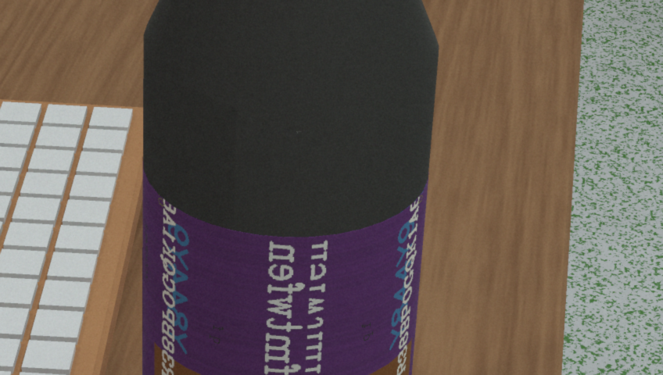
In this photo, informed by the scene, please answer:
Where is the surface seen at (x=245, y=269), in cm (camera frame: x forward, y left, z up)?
(50.8, 2.2, -2.1)

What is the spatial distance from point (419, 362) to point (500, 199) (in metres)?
0.123

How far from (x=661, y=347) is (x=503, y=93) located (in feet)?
3.864

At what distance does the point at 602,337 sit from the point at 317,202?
62.16 inches

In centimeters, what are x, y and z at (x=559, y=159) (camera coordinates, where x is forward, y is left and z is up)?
(85.2, -9.7, 1.2)

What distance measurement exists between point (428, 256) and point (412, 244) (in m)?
0.254

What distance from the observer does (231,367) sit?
52.4 centimetres

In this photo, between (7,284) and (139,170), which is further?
(139,170)

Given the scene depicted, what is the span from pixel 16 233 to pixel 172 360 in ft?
0.745

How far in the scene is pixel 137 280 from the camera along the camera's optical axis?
756 mm

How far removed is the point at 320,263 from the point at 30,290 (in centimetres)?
23.4

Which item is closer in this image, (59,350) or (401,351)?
(401,351)

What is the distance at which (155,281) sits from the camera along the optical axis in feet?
1.743

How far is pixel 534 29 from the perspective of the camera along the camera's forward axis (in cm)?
96.2

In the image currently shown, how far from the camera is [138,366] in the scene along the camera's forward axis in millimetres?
708

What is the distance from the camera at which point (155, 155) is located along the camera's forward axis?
0.513 meters

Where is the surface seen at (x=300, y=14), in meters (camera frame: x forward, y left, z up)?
(0.481, 0.007, 0.041)

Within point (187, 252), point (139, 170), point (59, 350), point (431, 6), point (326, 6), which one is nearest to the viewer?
point (326, 6)

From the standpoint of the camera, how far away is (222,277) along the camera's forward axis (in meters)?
0.512

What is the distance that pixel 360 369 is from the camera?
0.531 meters

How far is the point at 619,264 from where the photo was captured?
7.109ft

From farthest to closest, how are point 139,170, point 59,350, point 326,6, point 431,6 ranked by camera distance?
point 431,6, point 139,170, point 59,350, point 326,6

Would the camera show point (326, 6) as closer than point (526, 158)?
Yes
